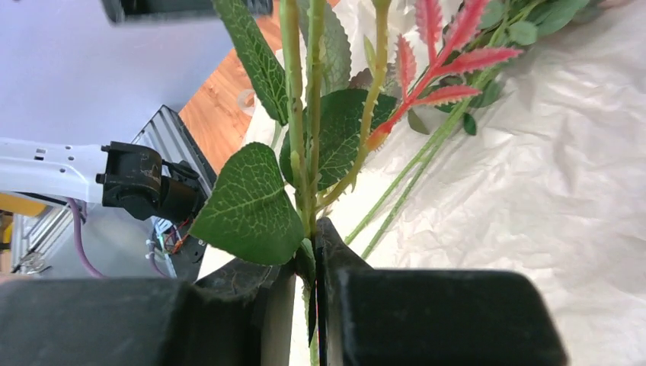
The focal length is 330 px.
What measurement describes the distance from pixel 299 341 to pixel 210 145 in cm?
37.2

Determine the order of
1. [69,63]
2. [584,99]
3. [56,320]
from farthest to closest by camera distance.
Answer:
[69,63]
[584,99]
[56,320]

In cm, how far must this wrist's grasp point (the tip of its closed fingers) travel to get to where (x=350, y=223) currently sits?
23.4

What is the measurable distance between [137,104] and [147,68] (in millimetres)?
83

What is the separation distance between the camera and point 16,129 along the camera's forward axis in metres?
0.60

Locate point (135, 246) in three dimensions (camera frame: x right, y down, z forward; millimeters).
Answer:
(-329, 117, 579)

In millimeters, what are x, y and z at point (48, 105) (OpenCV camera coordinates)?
(-511, -142, 608)

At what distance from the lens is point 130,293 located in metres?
0.03

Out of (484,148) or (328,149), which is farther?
(484,148)

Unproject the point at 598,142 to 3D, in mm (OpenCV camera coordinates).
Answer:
(243, -34, 282)

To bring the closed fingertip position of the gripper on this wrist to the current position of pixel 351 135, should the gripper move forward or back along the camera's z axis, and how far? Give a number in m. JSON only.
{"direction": "back", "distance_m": 0.052}

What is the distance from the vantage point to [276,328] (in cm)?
9.4

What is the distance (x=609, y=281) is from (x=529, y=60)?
0.22 metres

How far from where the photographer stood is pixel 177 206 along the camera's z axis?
1.596 feet

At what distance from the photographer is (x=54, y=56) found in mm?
570

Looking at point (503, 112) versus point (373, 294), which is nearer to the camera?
point (373, 294)

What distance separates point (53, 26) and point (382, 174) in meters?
0.60

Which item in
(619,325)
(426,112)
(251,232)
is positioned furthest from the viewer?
(426,112)

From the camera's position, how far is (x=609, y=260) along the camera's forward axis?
0.793 ft

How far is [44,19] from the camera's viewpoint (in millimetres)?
536

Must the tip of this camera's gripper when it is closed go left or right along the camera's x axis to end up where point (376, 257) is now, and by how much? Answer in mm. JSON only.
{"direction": "right", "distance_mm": 67}

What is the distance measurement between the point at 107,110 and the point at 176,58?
0.18 meters

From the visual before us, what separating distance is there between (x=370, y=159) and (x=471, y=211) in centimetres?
12.9

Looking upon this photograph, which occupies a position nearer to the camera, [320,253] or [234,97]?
[320,253]

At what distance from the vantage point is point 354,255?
0.09 m

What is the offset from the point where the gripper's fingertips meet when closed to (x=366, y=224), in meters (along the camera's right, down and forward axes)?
(0.059, 0.030, 0.216)

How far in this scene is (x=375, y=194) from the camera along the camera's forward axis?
374mm
